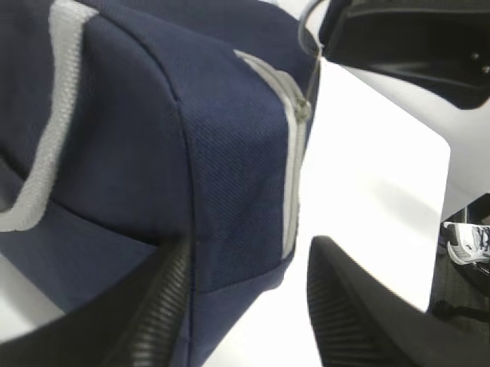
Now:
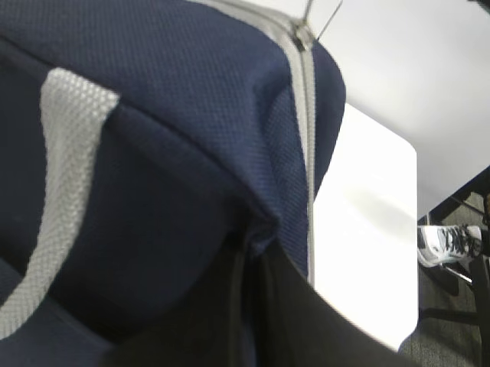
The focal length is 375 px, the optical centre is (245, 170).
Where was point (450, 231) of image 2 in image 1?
[486, 230]
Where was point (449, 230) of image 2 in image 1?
[485, 229]
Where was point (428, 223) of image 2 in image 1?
[465, 220]
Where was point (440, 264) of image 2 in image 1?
[473, 263]
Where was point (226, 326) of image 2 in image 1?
on the gripper
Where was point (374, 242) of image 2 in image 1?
[391, 232]
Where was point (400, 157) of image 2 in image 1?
[431, 153]
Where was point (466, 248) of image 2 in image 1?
out of view
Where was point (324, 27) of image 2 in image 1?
hidden
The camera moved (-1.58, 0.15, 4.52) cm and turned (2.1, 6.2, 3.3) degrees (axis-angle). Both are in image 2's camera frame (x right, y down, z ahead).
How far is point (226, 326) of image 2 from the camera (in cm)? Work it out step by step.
Match in image 1: it moves with the camera, so can't triangulate
Estimated depth ≈ 6.8 cm
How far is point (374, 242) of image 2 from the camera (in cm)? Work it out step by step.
Match in image 1: (391, 232)
Lens distortion: small
Without the rotation = (391, 232) rotated by (-2.1, -6.2, -3.3) degrees = (350, 237)
Parallax in x = 350 − 374 = -24 px
Pixels from centre = 350 − 245 = 105 px
Depth = (focal length × move right − pixels from centre × move ahead) / parallax = (375 × (-1.58) − 105 × 4.52) / (-24) = (-592.5 − 474.6) / (-24) = -1067.1 / (-24) = 44.5 cm
